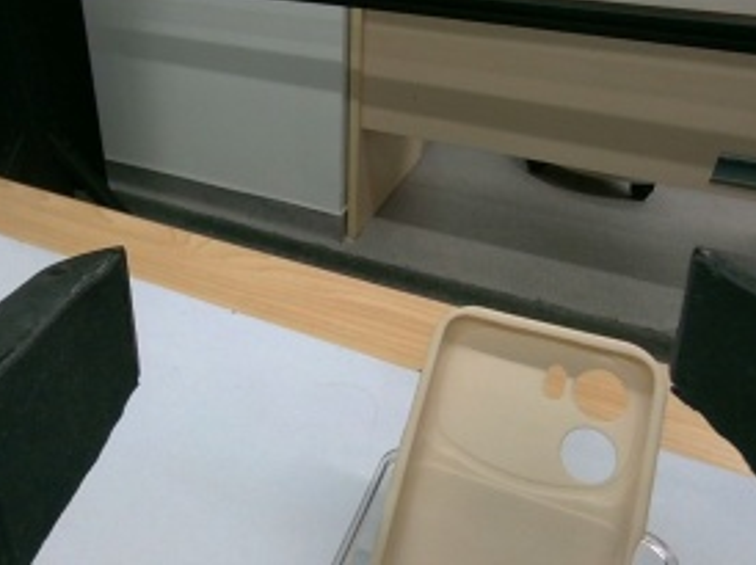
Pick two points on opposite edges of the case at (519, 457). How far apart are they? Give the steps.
Physical size ≈ 8.2 cm
Edges: (405, 430), (652, 489)
Size in the image = √((652 − 405)² + (489 − 430)²) = 254 px
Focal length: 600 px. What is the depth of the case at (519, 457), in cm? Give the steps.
Depth = focal length × physical size / size in the image = 600 × 8.2 / 254 = 19.4 cm
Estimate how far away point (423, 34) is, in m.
1.312
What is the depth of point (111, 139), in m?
1.834
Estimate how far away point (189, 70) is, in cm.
158.9
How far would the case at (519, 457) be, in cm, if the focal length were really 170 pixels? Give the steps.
Depth = focal length × physical size / size in the image = 170 × 8.2 / 254 = 5.5 cm
